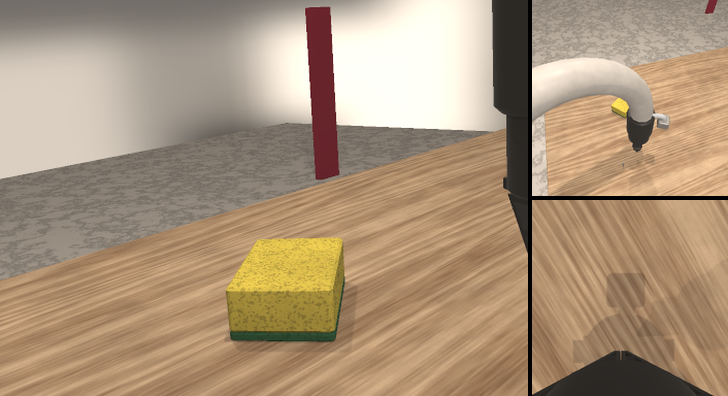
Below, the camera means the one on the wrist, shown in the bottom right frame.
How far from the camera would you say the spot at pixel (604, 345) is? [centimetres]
Somewhere near 19.7 cm.
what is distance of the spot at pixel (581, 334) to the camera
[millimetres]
Roughly 195 mm from the viewpoint.
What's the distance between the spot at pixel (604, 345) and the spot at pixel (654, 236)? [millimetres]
Estimated: 110 mm.
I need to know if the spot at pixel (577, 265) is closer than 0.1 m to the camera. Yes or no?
no
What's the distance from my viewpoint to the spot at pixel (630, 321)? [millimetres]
Depth: 197 mm.
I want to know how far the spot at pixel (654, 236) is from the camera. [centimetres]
Estimated at 19.2 cm.
